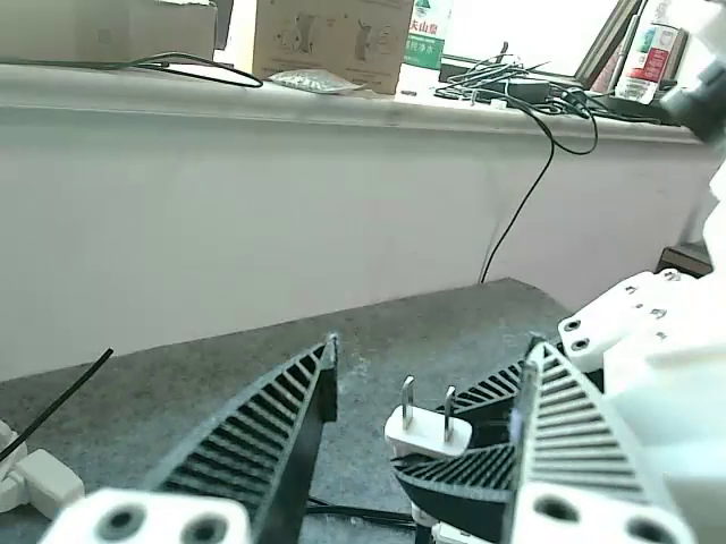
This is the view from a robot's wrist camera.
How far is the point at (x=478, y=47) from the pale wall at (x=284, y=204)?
95.9 centimetres
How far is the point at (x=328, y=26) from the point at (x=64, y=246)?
51.4 centimetres
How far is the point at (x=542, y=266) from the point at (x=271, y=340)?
70.7 centimetres
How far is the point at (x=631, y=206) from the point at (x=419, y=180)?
67.1 centimetres
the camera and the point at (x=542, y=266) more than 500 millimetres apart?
yep
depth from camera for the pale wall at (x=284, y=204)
75.7 centimetres
